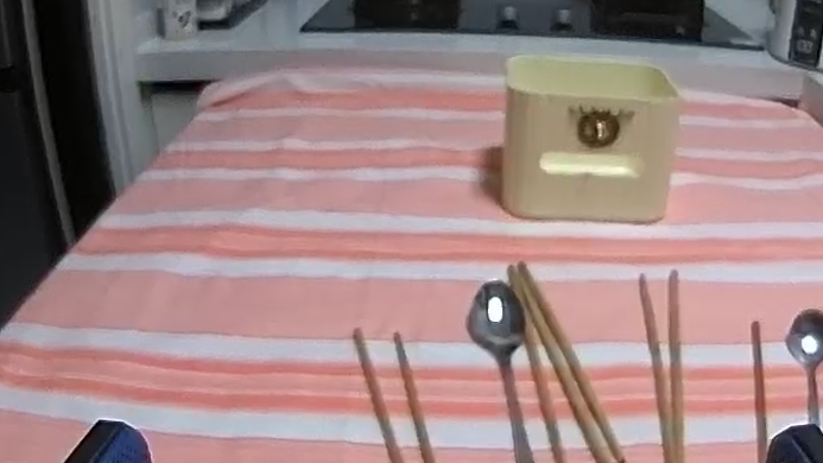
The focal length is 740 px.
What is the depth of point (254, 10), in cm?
129.4
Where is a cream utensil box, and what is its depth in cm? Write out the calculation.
Position in the image: (588, 154)
Edge pixels: (505, 136), (675, 142)
Size in pixels = sqrt((675 - 505)^2 + (142 - 136)^2) = 170 px
Real size ≈ 16.0 cm
Depth = focal length * real size / size in pixels = 740 * 16.0 / 170 = 69.6 cm
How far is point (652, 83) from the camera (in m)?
0.74
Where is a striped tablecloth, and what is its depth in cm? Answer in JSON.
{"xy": [247, 267], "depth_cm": 60.9}
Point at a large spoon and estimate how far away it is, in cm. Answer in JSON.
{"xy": [505, 374], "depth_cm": 49.3}
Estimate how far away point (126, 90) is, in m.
1.04
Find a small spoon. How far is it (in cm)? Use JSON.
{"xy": [808, 350], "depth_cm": 50.0}
